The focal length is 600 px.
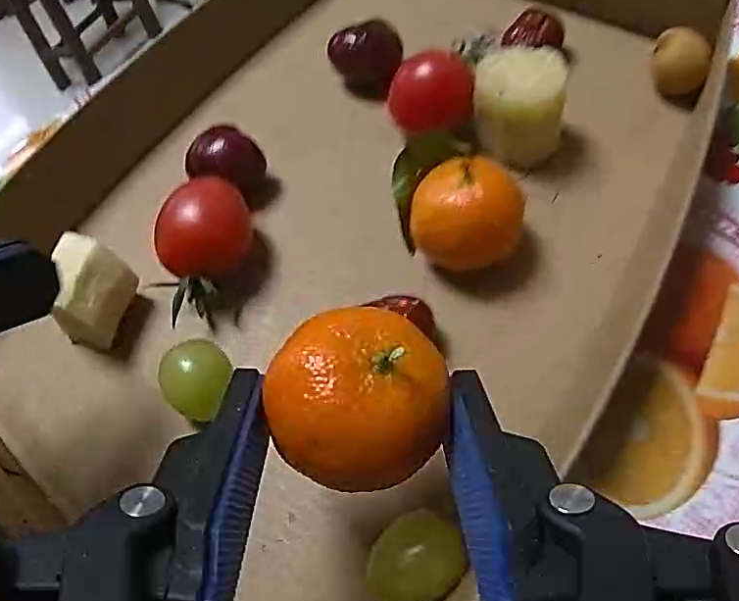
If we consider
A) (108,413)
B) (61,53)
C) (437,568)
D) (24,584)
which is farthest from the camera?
(61,53)

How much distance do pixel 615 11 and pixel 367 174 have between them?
0.138m

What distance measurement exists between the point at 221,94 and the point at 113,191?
2.56 inches

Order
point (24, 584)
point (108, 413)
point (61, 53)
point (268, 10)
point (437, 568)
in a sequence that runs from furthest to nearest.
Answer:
point (61, 53), point (268, 10), point (108, 413), point (437, 568), point (24, 584)

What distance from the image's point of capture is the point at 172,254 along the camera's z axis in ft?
0.586

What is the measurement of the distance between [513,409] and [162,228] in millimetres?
118

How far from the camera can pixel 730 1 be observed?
18.7 centimetres

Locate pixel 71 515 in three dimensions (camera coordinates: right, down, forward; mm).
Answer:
(-92, 69, 164)

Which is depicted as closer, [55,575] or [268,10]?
[55,575]

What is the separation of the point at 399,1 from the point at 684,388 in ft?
0.709

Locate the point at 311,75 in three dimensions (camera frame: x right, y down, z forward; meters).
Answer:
(-0.025, -0.096, 0.246)

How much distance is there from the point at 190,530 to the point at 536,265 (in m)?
0.136

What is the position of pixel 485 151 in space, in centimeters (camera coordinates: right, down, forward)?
(4.1, -5.2, 20.4)

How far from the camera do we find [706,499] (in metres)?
0.140

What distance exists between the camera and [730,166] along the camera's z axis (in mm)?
190

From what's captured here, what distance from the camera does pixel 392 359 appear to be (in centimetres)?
10.8

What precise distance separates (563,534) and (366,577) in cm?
8.1

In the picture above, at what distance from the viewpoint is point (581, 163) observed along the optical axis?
199 millimetres

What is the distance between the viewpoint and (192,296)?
0.188m

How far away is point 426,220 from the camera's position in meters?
0.169

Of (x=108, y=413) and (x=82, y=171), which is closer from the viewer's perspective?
(x=108, y=413)

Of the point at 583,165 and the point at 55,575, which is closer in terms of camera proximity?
the point at 55,575

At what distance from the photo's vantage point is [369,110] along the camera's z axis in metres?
0.227
